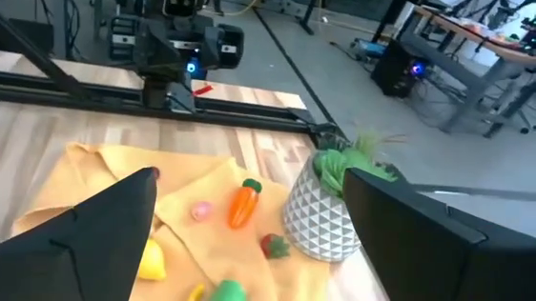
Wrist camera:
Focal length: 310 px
- Rotate the picture so its left edge becomes the top. Is the carrot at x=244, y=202 now below or above the lemon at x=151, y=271? Format: JSON
- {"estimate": "below"}
- If a sideways scanning beam hits the lemon after the carrot, is it travelling toward the right or left? Format: JSON
- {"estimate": "left"}
- Reading the image from its top edge downward, does the carrot come after the lemon? Format: JSON
- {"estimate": "no"}
- If objects were handed over in order from the top of the image to the bottom, which of the carrot or the lemon would be handed over first? Format: JSON
- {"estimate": "the carrot"}
